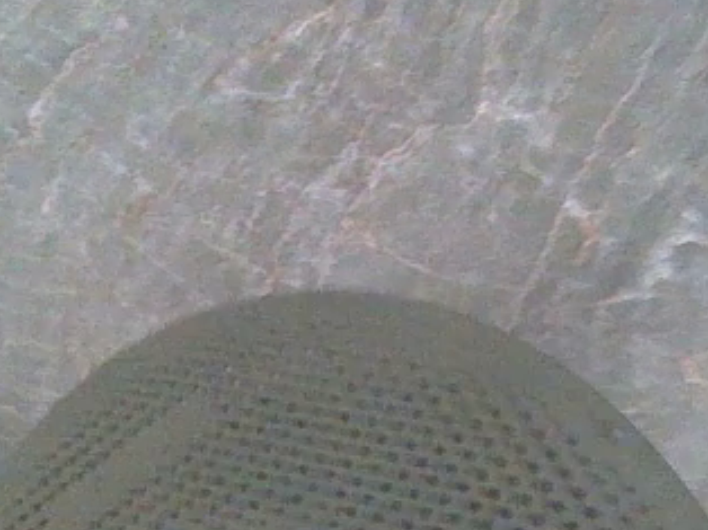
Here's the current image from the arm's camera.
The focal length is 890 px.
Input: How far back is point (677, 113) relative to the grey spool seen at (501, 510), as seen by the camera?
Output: The additional distance from the camera to point (677, 113), beyond the grey spool seen at (501, 510), is 8.7 cm.
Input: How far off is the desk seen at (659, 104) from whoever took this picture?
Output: The range from the camera to the desk seen at (659, 104) is 26.0 cm.
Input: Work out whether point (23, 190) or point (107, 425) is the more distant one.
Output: Of point (23, 190) and point (107, 425), the one farther from the camera is point (23, 190).
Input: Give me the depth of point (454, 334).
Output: Looking through the camera, point (454, 334) is about 18.9 cm away.
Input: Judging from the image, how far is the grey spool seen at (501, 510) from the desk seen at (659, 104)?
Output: The 3D distance between the grey spool seen at (501, 510) and the desk seen at (659, 104) comes to 14.2 cm.
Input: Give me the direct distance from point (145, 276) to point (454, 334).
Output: The estimated distance from point (454, 334) to point (145, 276) is 15.3 cm.
